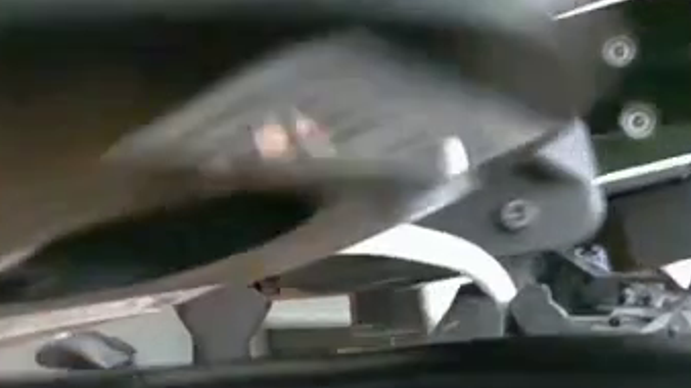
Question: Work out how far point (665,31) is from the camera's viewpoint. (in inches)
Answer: about 5.7 inches

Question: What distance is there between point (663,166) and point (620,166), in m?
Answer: about 0.010 metres

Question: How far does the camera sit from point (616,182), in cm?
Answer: about 14.8 centimetres

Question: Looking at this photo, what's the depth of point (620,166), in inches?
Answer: about 5.8 inches

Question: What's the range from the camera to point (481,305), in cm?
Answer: about 9.2 centimetres

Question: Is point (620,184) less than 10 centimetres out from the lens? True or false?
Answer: false

